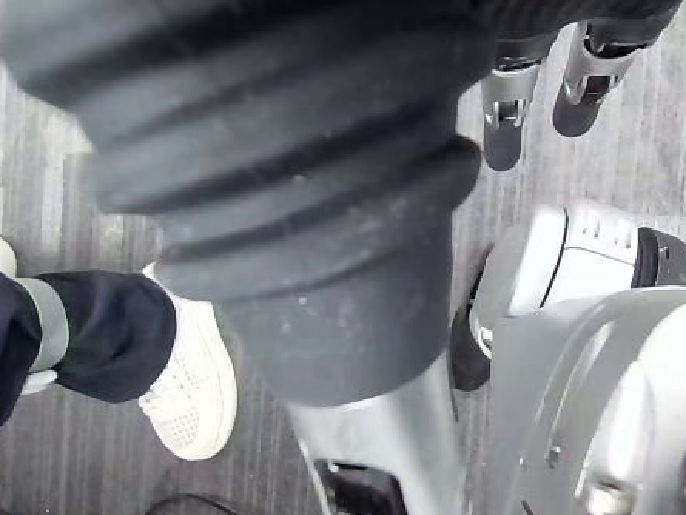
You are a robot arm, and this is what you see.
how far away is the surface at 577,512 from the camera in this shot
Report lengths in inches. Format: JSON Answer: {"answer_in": 4.4}
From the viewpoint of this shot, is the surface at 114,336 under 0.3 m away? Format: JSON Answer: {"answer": false}
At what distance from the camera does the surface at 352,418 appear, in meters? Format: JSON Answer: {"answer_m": 0.063}
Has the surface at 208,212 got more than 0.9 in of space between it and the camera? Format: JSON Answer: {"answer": true}
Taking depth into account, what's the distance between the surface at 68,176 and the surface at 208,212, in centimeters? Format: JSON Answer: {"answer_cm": 79.5}
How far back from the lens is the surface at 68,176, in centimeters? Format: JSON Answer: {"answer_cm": 73.6}
